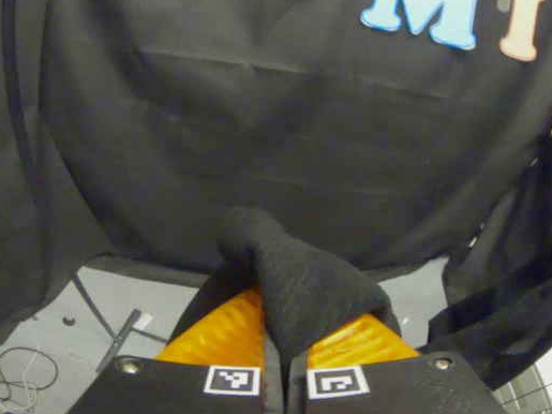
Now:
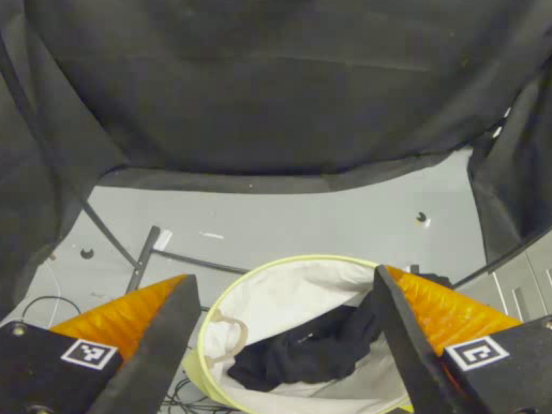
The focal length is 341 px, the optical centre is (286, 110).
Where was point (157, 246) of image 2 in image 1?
[136, 325]
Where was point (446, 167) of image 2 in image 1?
[421, 275]
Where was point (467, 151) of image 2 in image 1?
[443, 260]
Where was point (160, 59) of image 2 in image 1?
[156, 167]
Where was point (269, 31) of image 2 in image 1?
[257, 154]
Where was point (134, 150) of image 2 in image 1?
[122, 242]
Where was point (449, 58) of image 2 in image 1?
[425, 179]
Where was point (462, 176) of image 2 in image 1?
[437, 282]
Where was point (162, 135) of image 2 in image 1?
[150, 232]
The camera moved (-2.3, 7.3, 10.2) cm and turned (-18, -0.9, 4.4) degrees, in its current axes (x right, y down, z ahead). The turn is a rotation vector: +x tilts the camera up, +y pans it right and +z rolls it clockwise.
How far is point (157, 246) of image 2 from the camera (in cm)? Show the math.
In image 1: (136, 325)
Lens distortion: too large to triangulate
Estimated depth ≈ 103.0 cm
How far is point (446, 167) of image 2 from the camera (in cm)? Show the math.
In image 1: (421, 275)
Lens distortion: too large to triangulate
Estimated depth ≈ 143.3 cm
